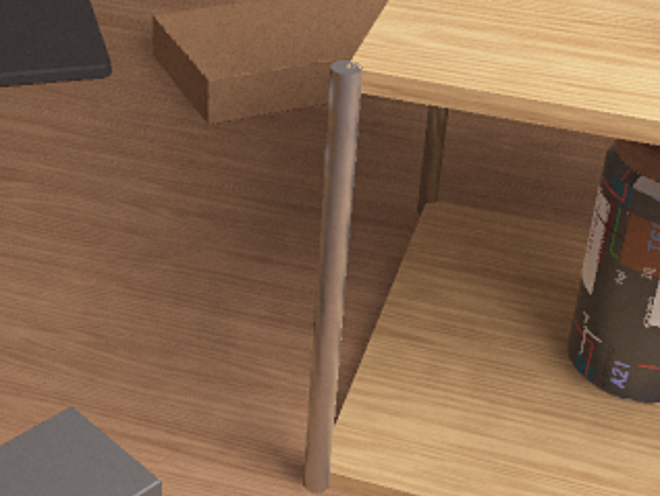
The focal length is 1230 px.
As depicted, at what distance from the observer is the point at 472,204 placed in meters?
0.823

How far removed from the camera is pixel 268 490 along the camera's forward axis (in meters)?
0.597

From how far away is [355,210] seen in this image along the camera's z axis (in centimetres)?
80.8

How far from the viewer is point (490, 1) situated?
53.9cm

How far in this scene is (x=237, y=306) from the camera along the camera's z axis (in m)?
0.715

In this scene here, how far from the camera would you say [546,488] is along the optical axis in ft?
1.959

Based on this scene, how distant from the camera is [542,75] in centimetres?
48.0
